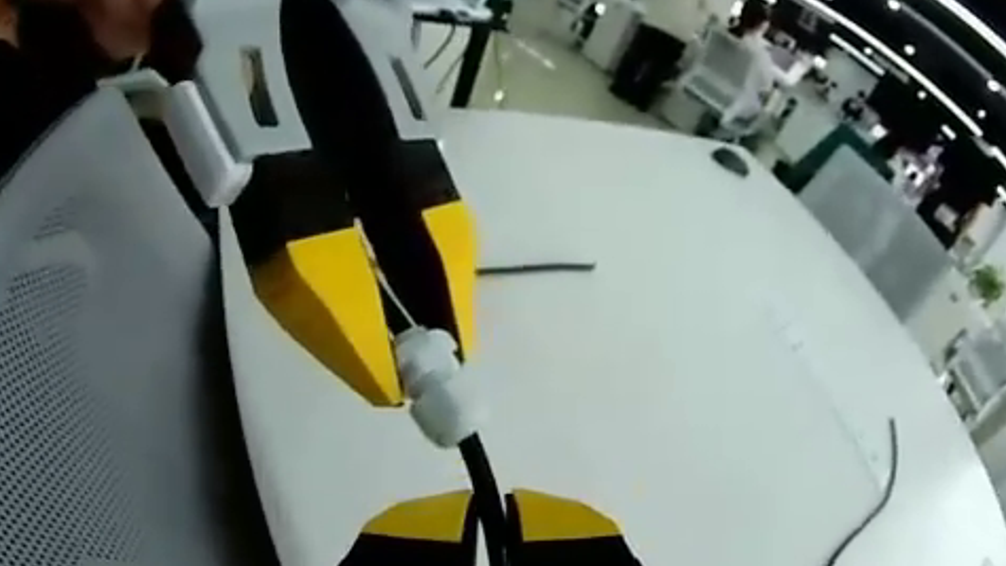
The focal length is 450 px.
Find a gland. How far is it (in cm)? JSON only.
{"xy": [437, 384], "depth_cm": 10.6}
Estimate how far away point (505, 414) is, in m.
0.308
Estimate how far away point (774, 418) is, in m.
0.378
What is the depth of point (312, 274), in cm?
9.2
